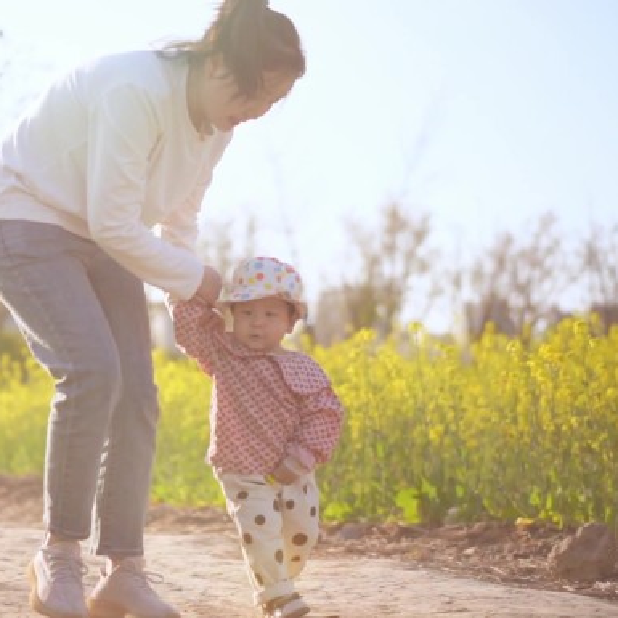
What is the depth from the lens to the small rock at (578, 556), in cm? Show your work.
Edges: (548, 556), (617, 556)
True size across the line of sight ≈ 24.7 cm
Size in pixels = 617 - 548 = 69 px
Focal length ≈ 1460 px
Depth = focal length · true size / size in pixels = 1460 · 24.7 / 69 = 522.6 cm
